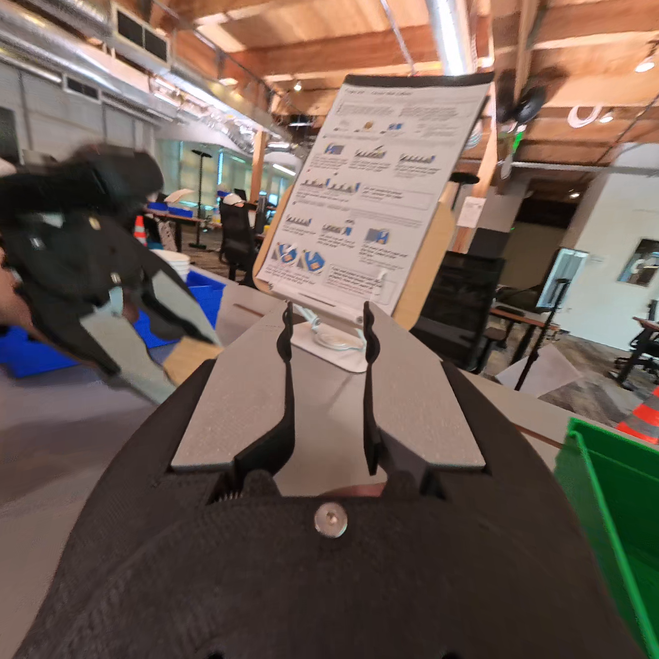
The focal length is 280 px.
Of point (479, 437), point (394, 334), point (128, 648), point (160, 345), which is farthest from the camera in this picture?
point (160, 345)

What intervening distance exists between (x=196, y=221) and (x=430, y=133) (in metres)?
4.556

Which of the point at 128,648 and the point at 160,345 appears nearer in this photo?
the point at 128,648

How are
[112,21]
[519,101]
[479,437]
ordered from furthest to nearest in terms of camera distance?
1. [519,101]
2. [112,21]
3. [479,437]

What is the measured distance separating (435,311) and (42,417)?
154.8cm

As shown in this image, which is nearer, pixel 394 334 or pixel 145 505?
pixel 145 505

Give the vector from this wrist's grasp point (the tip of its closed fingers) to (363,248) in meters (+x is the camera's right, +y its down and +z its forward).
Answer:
(0.060, -0.125, 0.323)

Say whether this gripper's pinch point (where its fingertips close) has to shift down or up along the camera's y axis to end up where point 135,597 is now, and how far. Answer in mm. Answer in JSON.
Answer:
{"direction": "down", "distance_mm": 54}

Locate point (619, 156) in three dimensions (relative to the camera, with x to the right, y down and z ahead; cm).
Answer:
(494.4, -295.1, 472.1)

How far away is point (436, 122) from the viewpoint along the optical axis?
47.6cm

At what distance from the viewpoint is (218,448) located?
0.066 m

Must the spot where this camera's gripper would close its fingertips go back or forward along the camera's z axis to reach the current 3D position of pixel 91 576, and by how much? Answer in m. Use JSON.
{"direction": "back", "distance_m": 0.107}

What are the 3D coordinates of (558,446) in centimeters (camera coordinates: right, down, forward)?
(35.1, 17.9, 42.3)

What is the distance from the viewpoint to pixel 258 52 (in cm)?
443.0

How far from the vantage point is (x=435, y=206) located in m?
0.438

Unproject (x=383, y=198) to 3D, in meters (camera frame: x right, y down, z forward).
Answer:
(0.093, -0.227, 0.478)

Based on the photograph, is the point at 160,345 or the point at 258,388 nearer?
the point at 258,388

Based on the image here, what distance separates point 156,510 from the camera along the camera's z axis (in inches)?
2.13

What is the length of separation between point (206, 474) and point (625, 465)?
15.85 inches

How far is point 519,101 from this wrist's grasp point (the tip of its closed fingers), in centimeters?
532.1

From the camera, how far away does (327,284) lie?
0.491 meters

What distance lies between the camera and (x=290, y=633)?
0.038m

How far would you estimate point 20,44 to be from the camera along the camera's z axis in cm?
428.3

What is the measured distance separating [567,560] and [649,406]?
6.366 feet

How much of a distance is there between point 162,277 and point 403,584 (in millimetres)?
260

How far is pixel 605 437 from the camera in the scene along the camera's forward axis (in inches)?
11.13

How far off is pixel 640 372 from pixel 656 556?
5.582 metres
